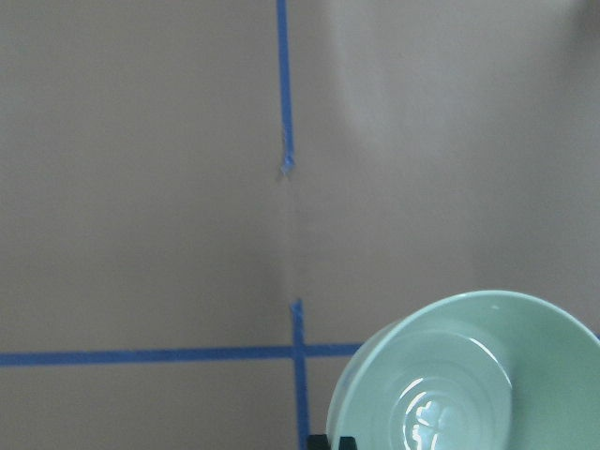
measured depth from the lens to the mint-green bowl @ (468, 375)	21.7 centimetres
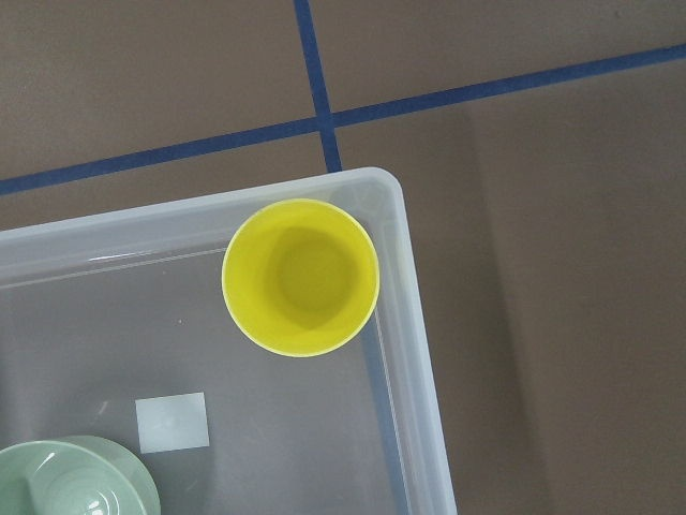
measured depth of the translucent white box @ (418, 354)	29.2 centimetres
